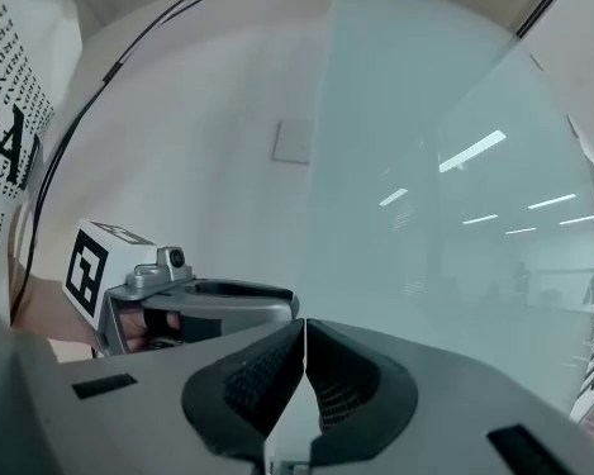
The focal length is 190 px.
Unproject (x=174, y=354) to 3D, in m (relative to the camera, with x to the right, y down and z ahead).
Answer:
(-0.049, 0.047, 0.063)

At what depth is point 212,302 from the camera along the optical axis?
126 millimetres

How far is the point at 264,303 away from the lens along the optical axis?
0.444ft

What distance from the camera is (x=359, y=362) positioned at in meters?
0.067

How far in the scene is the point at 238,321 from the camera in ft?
0.404

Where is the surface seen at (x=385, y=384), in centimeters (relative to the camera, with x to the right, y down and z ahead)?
(2.8, 4.7, 4.9)

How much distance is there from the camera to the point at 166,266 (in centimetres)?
15.1

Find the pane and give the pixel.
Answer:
(459,224)

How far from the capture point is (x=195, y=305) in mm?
118

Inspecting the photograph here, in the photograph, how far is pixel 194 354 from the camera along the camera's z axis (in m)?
0.066

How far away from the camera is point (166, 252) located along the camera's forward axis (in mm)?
156
